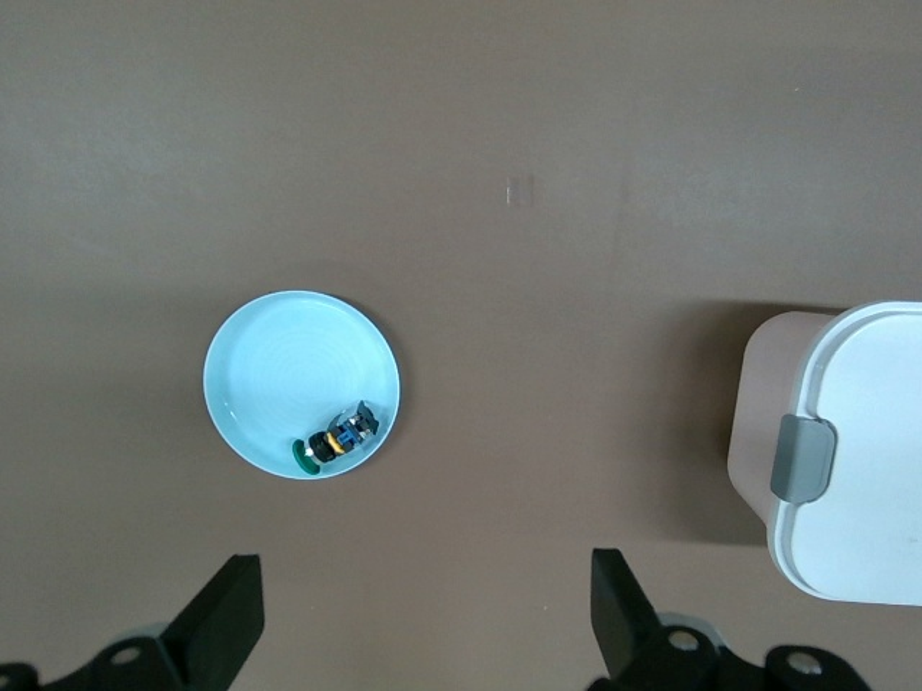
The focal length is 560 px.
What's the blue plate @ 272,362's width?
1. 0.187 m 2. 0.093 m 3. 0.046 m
1

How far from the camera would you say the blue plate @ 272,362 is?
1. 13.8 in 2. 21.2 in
2

